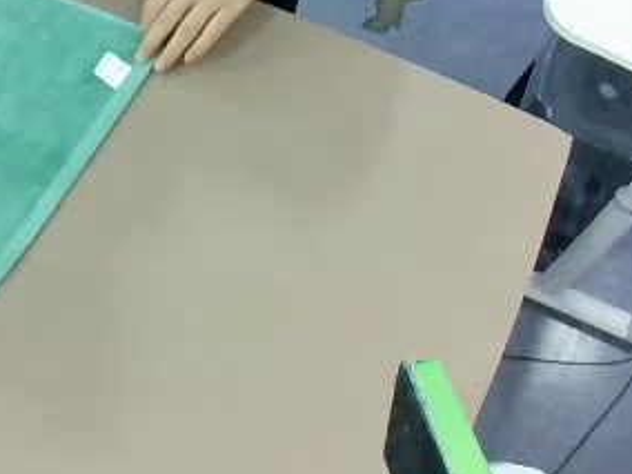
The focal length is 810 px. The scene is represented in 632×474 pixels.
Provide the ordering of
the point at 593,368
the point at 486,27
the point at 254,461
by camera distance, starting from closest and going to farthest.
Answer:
1. the point at 254,461
2. the point at 593,368
3. the point at 486,27

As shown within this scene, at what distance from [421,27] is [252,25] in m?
1.218

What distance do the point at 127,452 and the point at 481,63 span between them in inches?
60.67

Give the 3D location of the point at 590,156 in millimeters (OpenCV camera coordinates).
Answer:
(518, -138, 1454)

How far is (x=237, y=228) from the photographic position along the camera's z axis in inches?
29.67

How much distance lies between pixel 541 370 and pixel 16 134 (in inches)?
48.78

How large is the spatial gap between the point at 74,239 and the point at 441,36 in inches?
57.12

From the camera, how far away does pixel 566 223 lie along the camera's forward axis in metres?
1.638

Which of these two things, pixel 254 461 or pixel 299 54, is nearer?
pixel 254 461

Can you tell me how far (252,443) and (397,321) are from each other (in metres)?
0.170

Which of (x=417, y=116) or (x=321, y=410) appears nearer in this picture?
(x=321, y=410)

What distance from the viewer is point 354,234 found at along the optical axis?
2.505 feet

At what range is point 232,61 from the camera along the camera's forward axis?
0.824 meters

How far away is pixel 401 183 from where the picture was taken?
79.0cm

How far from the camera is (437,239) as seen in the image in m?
0.771

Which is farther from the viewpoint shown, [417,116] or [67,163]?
[417,116]

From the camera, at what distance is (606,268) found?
1.753 metres

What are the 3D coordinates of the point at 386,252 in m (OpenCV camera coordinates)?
(0.066, 0.015, 0.761)

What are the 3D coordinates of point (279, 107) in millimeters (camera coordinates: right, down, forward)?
(-36, -130, 809)

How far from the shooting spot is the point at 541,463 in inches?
62.02

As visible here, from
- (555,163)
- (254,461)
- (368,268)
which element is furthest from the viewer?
(555,163)

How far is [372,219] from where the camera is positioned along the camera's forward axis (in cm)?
77.2

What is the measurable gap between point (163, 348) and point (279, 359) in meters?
0.102
